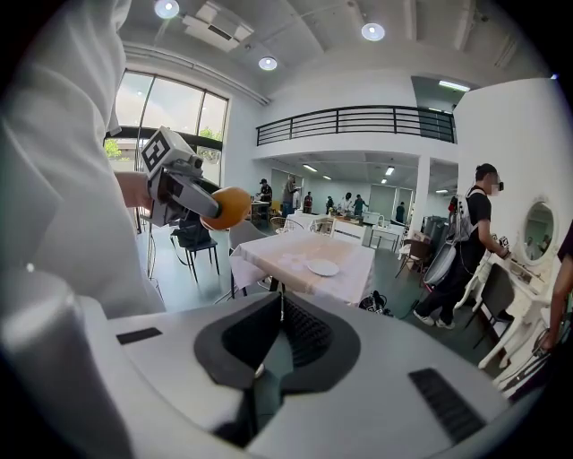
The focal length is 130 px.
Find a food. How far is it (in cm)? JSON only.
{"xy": [228, 207], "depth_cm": 18.7}
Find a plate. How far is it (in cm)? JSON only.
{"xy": [322, 268], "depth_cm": 60.6}
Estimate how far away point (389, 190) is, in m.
4.957
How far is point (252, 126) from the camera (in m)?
4.436
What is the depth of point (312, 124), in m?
3.494
